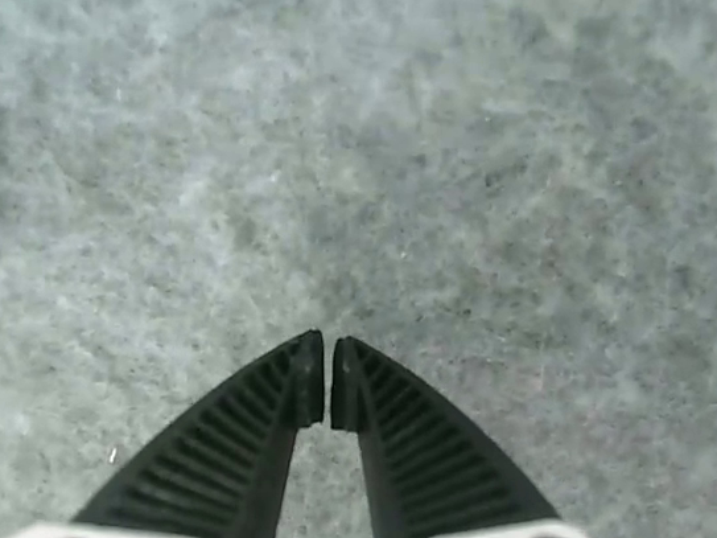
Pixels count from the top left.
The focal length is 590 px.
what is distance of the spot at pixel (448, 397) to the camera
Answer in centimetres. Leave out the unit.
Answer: 13.5
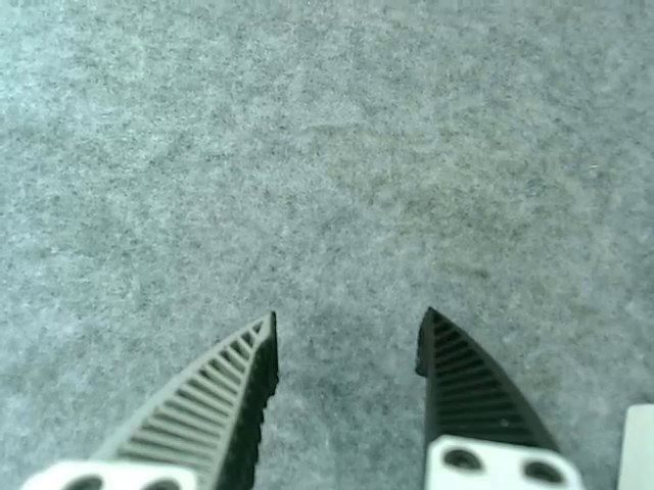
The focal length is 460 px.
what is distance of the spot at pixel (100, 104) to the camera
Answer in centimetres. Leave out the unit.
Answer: 19.0
